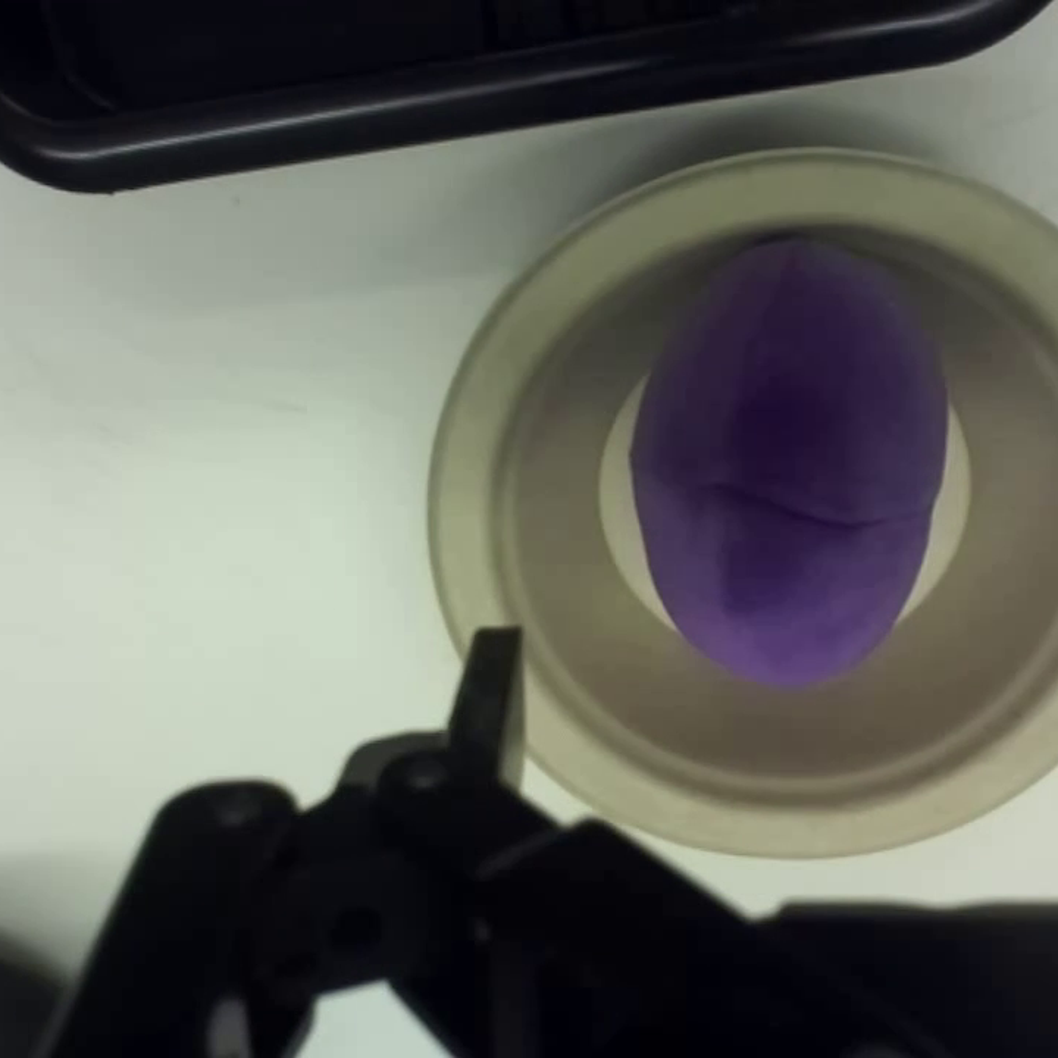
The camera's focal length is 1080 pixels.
To centre the toy in the frame, would a left or right pan of the camera help?
(A) right
(B) left

A

Poking the toy so it moves away from the image's vertical centre line: right or left side?
(A) right
(B) left

B

